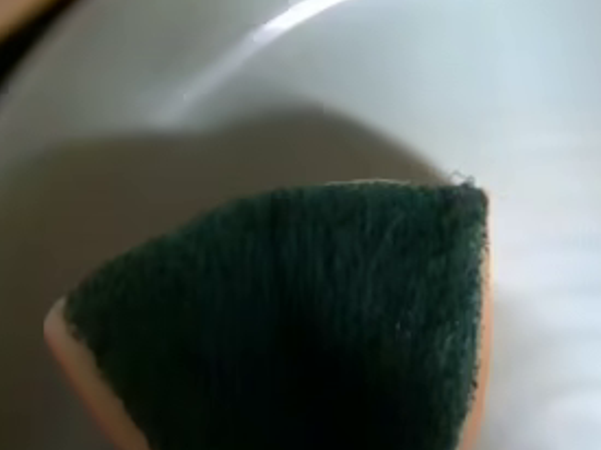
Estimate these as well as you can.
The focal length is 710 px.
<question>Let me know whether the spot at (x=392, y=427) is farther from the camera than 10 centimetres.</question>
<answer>no</answer>
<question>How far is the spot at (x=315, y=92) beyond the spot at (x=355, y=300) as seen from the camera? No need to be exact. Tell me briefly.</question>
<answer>Close to 3 centimetres.</answer>
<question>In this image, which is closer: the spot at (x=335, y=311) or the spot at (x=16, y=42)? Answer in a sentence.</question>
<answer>The spot at (x=335, y=311) is closest.</answer>
